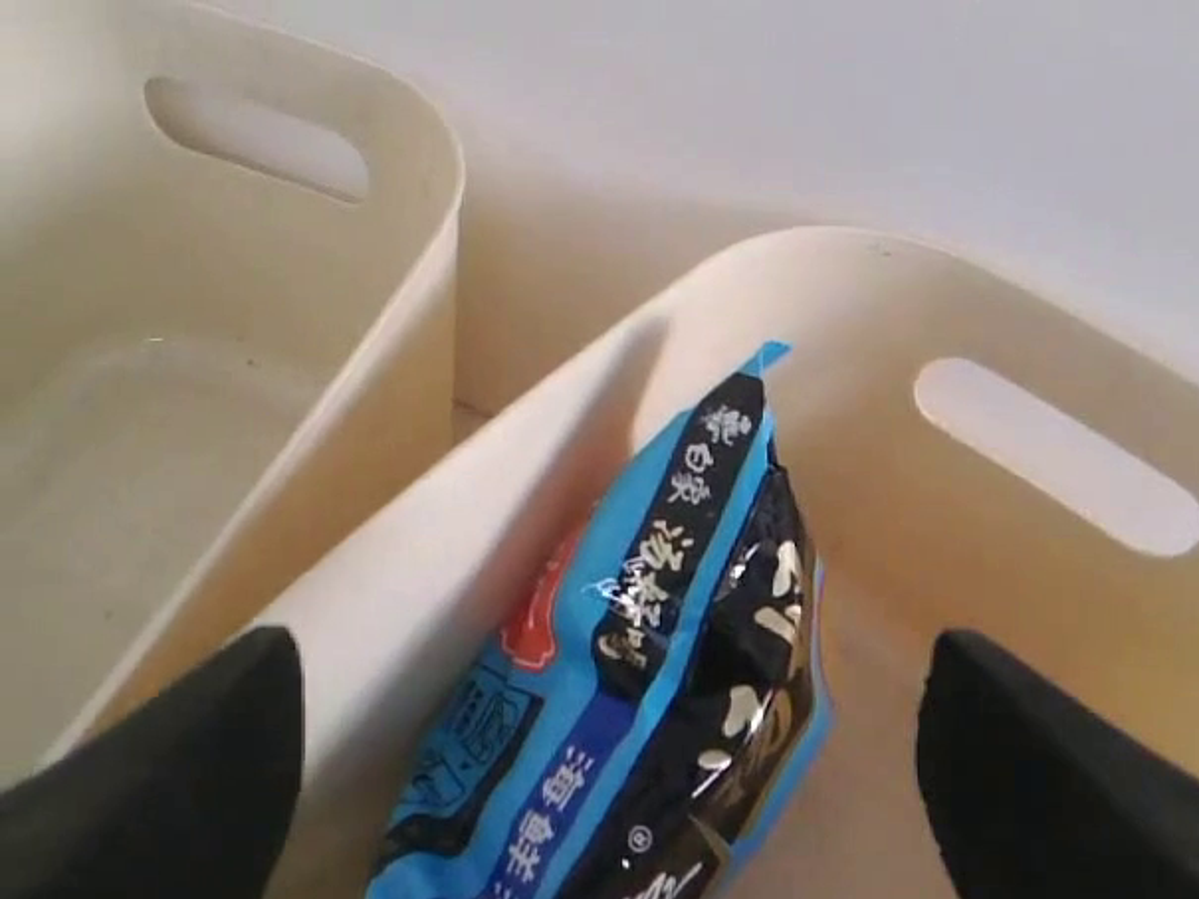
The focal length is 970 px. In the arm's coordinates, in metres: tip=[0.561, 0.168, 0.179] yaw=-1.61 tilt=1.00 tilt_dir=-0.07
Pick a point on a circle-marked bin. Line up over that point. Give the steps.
Circle-marked bin: at (226, 335)
Where the gripper would land: (598, 850)
Error right in the picture: about -0.139 m
Error up in the picture: about 0.202 m
Picture right, in the arm's axes = (cos(yaw), sin(yaw)) = (cos(-1.61), sin(-1.61)) = (-0.039, -0.999)
Picture up, in the arm's axes = (-sin(yaw), cos(yaw)) = (0.999, -0.039)
Move = error right * picture right + error up * picture up = -0.139 * (-0.039, -0.999) + 0.202 * (0.999, -0.039) = (0.207, 0.131) m
Target = tip + move = (0.561, 0.168) + (0.207, 0.131) = (0.768, 0.299) m
Length of the move = sqrt(0.207^2 + 0.131^2) = 0.245 m
Lined up before the move (within 0.02 m)? 0.245 >= 0.02, so no
